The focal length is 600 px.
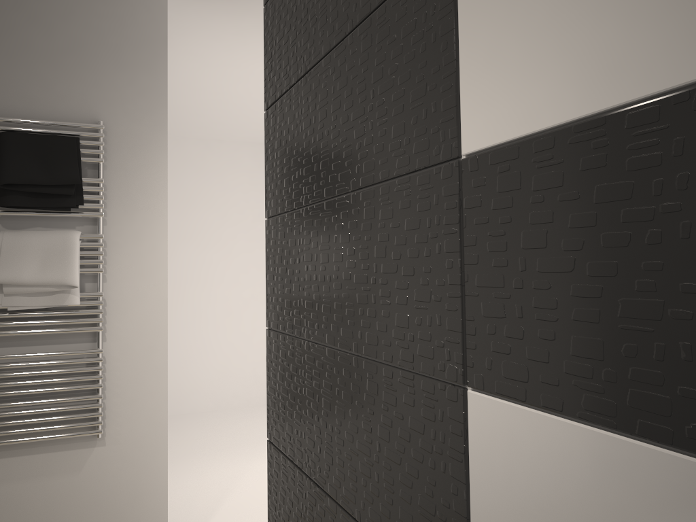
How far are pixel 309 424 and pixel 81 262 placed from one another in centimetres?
156

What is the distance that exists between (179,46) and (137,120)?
970mm

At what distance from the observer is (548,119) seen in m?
0.60

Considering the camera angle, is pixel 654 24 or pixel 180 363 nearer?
pixel 654 24

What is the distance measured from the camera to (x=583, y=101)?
555mm

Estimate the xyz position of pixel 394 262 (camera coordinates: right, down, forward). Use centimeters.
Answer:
(7, 3, 90)

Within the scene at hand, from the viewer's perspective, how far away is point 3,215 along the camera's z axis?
7.60 feet

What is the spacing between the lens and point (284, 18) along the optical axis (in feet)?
4.64

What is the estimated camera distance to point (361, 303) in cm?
100

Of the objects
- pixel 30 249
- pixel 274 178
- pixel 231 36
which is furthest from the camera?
pixel 231 36

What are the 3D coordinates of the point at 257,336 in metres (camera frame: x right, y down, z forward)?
(-0.86, 0.92, 5.77)

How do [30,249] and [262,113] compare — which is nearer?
[30,249]

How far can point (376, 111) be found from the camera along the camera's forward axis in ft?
3.14

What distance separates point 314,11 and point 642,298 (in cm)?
95

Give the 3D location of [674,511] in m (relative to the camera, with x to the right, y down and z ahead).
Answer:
(0.25, 0.21, 0.47)

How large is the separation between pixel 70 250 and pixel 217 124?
2.97 m

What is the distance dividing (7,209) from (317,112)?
1722 mm

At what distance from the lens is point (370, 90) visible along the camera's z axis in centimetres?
98

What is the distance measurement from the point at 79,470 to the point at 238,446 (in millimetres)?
2096

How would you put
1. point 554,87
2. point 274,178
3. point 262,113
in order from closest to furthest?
point 554,87, point 274,178, point 262,113

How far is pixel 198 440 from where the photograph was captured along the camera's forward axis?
4.60 metres

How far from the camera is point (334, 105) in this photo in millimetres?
1120

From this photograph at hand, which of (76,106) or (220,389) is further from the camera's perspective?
(220,389)
